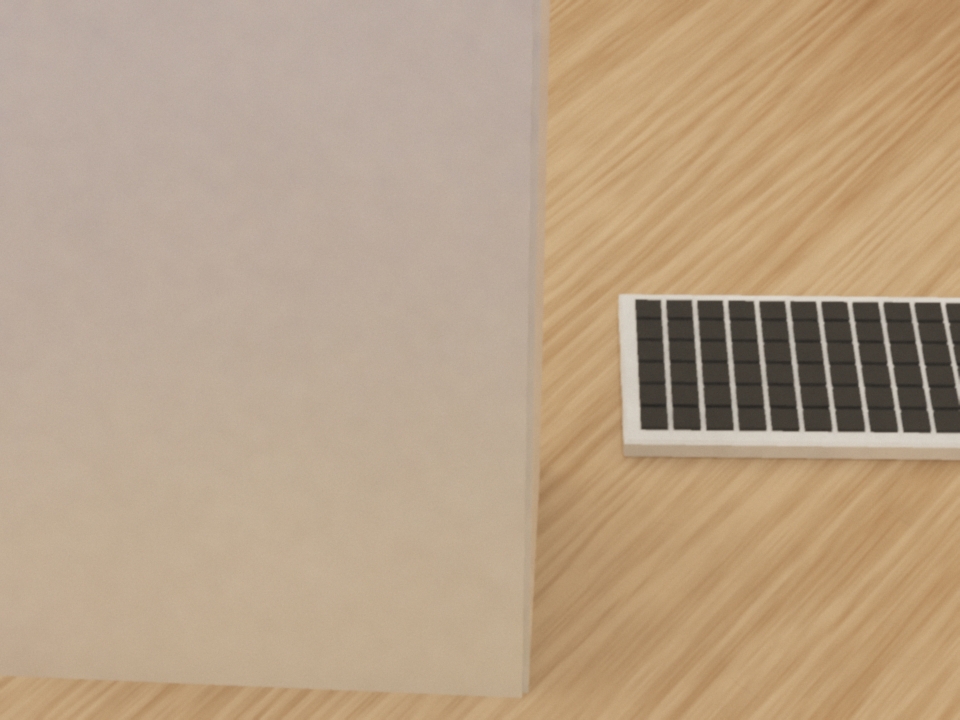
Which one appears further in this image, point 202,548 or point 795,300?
point 795,300

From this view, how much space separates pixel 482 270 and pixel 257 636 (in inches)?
11.09

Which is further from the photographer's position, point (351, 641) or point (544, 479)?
point (544, 479)

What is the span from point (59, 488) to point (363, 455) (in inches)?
6.05

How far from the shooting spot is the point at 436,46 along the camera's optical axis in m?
0.971

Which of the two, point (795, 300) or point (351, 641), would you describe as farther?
point (795, 300)

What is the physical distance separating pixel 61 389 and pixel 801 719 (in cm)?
42.3

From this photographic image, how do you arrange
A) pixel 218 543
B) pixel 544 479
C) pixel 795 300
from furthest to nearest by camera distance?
pixel 795 300, pixel 544 479, pixel 218 543

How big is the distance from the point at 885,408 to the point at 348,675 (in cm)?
36.4

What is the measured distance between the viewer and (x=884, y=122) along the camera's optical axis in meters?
1.616

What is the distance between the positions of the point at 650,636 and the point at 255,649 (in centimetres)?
21.4

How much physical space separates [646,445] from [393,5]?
1.568ft

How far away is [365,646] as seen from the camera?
123.3 cm

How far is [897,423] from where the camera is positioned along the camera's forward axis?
1.380 m

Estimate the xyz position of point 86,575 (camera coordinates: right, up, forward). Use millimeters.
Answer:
(-200, -109, 1207)

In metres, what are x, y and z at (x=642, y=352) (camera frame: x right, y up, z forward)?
(0.097, 0.004, 1.424)

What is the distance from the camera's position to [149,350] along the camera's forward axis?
43.19 inches

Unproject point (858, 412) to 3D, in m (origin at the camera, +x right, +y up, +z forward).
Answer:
(0.221, -0.031, 1.387)

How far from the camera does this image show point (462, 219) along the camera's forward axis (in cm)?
103.3

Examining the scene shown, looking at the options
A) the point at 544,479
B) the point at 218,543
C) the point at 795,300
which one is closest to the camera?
the point at 218,543

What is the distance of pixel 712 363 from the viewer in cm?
142.1

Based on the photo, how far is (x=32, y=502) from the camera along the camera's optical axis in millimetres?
1172

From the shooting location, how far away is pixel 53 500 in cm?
117.0
